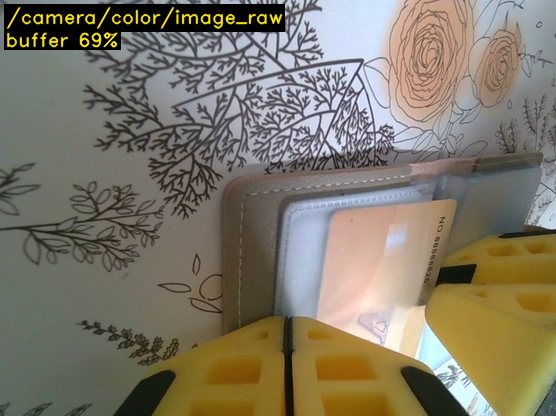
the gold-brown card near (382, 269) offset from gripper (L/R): right by 30 millimetres
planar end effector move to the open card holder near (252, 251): left by 9 millimetres; up by 27 millimetres
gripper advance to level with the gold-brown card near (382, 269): 17 millimetres
